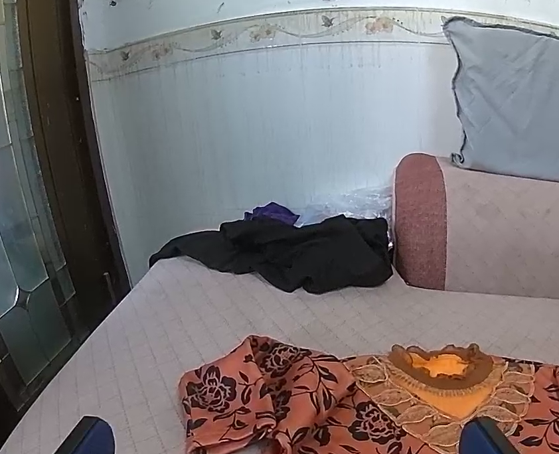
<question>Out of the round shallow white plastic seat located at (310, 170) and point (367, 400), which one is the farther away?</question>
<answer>I can't answer that: there isn't a round shallow white plastic seat in the photo.</answer>
